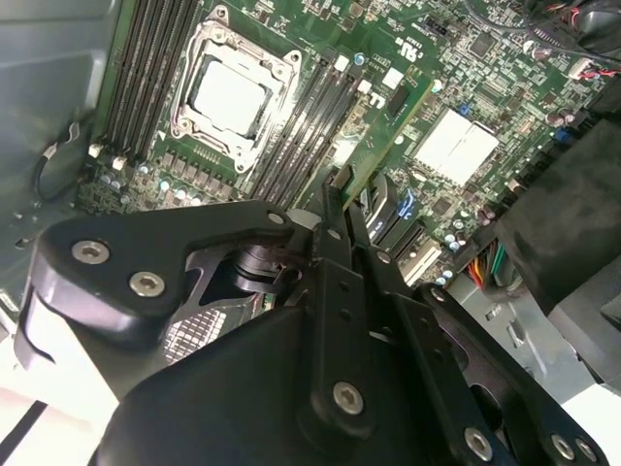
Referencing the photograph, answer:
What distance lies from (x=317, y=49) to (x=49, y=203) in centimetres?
23.4

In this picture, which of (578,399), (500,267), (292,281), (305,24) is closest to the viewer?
(292,281)

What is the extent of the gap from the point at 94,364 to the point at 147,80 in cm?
26.4

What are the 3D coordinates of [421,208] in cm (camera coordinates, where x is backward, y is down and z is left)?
(-31.1, -1.8, -9.1)

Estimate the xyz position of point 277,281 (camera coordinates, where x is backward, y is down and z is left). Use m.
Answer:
(-0.114, 0.015, 0.009)

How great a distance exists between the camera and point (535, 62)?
0.816 ft

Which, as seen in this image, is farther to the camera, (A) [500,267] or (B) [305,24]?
(A) [500,267]

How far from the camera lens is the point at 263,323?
0.081 meters

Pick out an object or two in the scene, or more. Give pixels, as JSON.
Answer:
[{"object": "ram stick", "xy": [383, 131]}]

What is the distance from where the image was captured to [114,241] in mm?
77

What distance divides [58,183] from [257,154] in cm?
16.0

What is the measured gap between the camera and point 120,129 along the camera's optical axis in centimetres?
30.1

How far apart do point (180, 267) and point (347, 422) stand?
4.4 centimetres

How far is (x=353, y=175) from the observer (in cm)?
16.2

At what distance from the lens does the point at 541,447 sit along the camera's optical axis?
78 mm

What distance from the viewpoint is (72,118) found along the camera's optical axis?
0.284 metres

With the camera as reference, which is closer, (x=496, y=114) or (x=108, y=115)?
(x=496, y=114)

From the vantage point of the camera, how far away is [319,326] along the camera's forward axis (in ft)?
0.254
